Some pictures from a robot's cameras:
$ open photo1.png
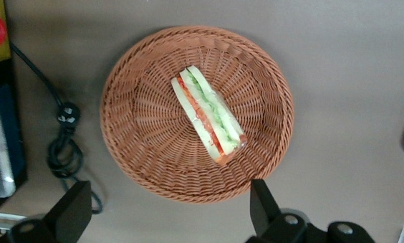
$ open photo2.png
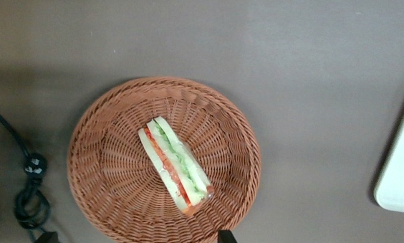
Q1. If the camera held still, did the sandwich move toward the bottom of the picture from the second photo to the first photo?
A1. no

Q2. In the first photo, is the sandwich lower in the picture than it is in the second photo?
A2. no

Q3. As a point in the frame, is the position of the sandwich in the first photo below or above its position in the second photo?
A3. above

